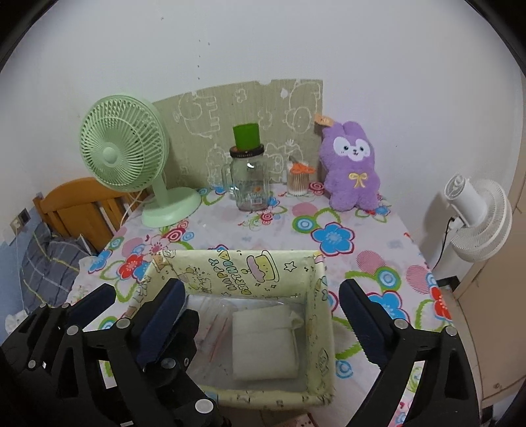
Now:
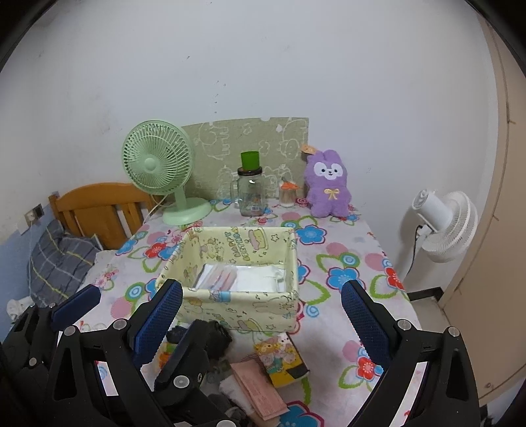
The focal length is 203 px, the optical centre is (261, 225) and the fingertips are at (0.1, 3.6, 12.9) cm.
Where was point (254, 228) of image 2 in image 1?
[256, 253]
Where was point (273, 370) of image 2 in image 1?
out of view
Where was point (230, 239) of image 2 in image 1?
[218, 268]
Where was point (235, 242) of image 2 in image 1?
[227, 272]
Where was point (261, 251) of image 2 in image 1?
[268, 284]
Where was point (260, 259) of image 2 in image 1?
[267, 293]
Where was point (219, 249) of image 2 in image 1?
[204, 280]
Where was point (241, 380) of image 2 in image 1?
out of view
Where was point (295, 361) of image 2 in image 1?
out of view
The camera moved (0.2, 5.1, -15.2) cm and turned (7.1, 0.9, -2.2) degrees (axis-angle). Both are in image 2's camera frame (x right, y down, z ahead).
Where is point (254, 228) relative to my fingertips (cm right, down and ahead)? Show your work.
Same point in image 1: (256, 253)
Lens distortion: small
Corrected for the turn = (256, 253) rotated by (-7.1, -0.9, 2.2) degrees = (251, 279)
Shift in y = 279 - 228 = 51 px
Pixels from centre = 279 - 225 = 54 px
Depth = (focal length * move down - pixels from centre * move ahead) / shift = (203 * 5.1 - 54 * (-15.2)) / 51 = (1035.3 - (-820.8)) / 51 = 1856.1 / 51 = 36.4 cm
Right of the camera = (x - centre x) * depth / focal length = (254 - 261) * 36.4 / 203 = -1.3 cm
Down from the camera = (y - centre y) * depth / focal length = (228 - 225) * 36.4 / 203 = 0.5 cm
From the fingertips = (right, down, depth) - fingertips = (-1.3, 0.5, 36.4) - (0.1, 3.6, 12.9) = (-1.4, -3.1, 23.5) cm
Would closing now pinch that exact spot? no
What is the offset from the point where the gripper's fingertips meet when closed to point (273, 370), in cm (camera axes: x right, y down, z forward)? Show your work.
Same point in image 1: out of view, so can't triangulate
Depth by eye ≈ 21.1 cm
Right of the camera ≈ 1.6 cm
Down from the camera ≈ 18.6 cm
From the fingertips = (right, down, depth) - fingertips = (1.6, 18.6, 21.1) - (0.1, 3.6, 12.9) = (1.5, 15.0, 8.2) cm
Would closing now pinch that exact spot? no
